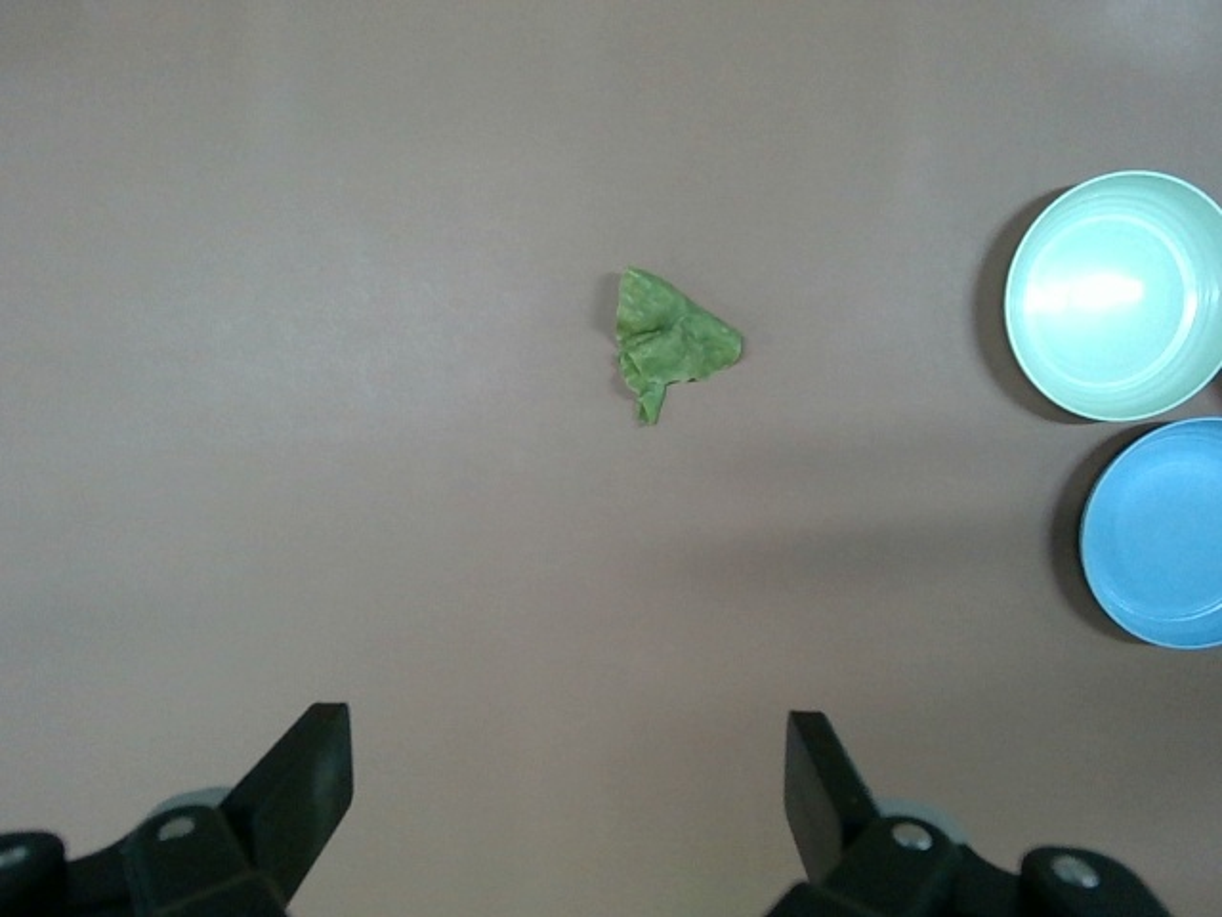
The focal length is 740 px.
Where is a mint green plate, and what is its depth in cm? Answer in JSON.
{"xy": [1114, 287], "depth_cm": 60.7}
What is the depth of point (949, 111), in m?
0.598
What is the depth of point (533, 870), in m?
0.662
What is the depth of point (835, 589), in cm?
63.9
